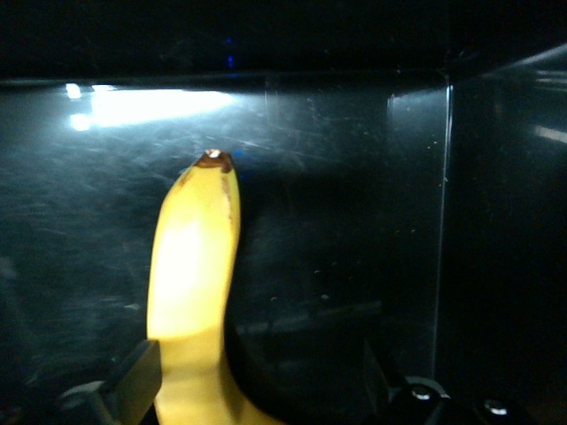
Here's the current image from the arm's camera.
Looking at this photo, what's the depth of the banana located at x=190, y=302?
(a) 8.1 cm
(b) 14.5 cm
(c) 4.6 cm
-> (b) 14.5 cm
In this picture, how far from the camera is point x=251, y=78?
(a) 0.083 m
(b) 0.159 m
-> (b) 0.159 m
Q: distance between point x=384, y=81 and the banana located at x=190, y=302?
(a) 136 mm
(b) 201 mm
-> (a) 136 mm
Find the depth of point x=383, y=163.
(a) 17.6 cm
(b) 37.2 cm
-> (a) 17.6 cm
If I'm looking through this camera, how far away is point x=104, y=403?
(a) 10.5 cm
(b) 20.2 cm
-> (a) 10.5 cm
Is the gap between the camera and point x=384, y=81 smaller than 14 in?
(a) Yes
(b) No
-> (a) Yes
